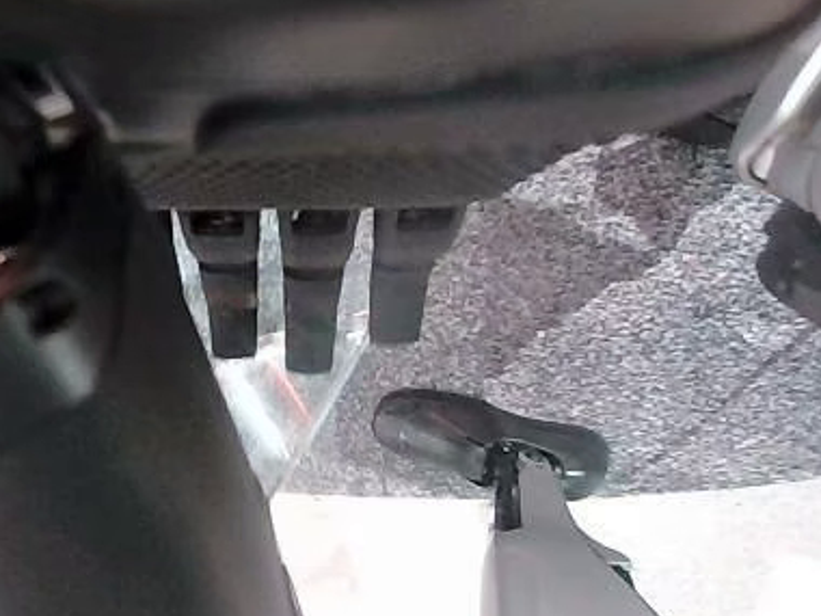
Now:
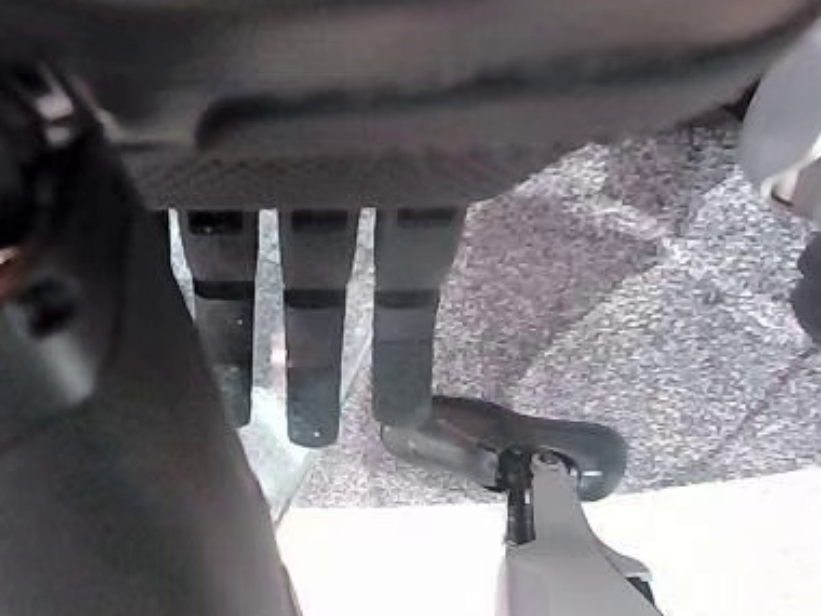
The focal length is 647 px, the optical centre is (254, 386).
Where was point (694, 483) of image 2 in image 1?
[671, 491]
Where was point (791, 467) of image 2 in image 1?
[764, 481]
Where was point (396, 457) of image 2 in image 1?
[386, 447]
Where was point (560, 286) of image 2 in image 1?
[558, 289]
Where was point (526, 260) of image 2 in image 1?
[527, 262]
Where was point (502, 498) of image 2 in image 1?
[487, 492]
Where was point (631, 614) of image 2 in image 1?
[614, 598]
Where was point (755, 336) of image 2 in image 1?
[739, 351]
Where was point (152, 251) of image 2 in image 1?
on the gripper
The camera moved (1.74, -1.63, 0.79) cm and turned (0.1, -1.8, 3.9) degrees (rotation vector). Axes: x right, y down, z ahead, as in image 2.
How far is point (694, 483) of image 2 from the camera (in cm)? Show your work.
Same point in image 1: (671, 491)
Lens distortion: small
With the camera's turn undone = (671, 491) rotated by (-0.1, 1.8, -3.9) degrees = (707, 464)
Shift in y = 464 - 483 = -19 px
Pixels from centre = 464 - 386 = 78 px
Depth = (focal length * move down - pixels from centre * move ahead) / shift = (647 * (-1.63) - 78 * 0.79) / (-19) = (-1054.61 - 61.62) / (-19) = -1116.23 / (-19) = 58.7 cm
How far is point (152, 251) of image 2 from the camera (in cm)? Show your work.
Same point in image 1: it moves with the camera, so can't triangulate
Depth: about 7.2 cm
